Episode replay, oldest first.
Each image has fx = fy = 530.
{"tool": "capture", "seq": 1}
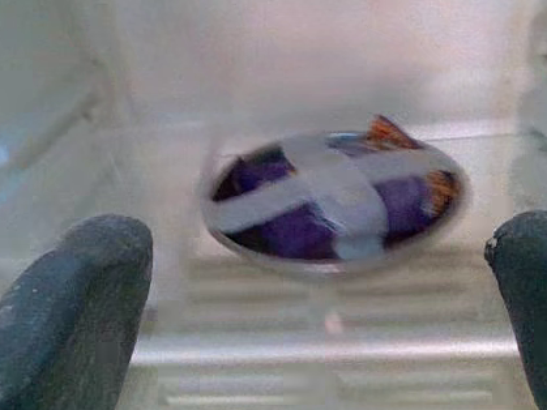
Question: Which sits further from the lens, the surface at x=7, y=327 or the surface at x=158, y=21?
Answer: the surface at x=158, y=21

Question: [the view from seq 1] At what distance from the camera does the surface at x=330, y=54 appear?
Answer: approximately 41.7 centimeters

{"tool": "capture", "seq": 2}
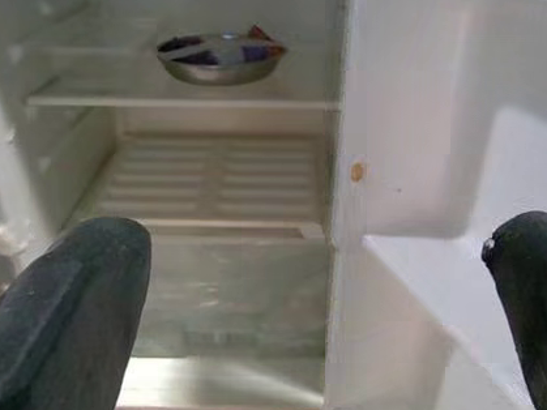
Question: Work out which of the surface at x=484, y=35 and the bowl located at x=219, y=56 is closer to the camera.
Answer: the surface at x=484, y=35

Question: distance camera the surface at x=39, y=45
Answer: approximately 55.2 centimeters

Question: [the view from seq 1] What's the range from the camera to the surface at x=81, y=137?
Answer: approximately 37.9 centimeters

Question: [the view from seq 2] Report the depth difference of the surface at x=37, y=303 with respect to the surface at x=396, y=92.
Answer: approximately -27.1 centimeters

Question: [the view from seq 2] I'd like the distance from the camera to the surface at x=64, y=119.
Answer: approximately 62.4 centimeters

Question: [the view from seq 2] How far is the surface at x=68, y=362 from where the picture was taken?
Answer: approximately 6.5 centimeters

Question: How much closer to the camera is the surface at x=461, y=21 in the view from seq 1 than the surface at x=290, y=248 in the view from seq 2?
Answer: 25.0 centimeters

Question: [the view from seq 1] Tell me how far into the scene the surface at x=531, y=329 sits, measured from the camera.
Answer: approximately 8.7 centimeters

